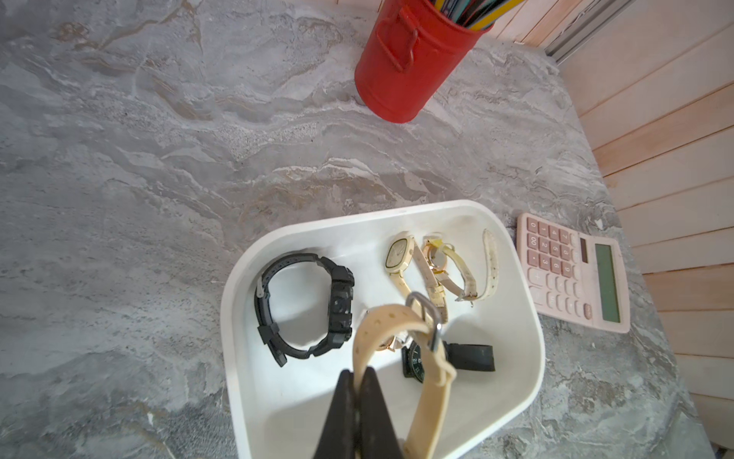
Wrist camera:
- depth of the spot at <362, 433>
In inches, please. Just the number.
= 2.7
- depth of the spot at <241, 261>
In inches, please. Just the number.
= 5.8
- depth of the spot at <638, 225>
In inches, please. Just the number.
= 18.7
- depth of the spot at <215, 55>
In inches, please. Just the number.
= 9.5
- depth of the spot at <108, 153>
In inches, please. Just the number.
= 7.5
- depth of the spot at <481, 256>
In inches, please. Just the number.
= 9.4
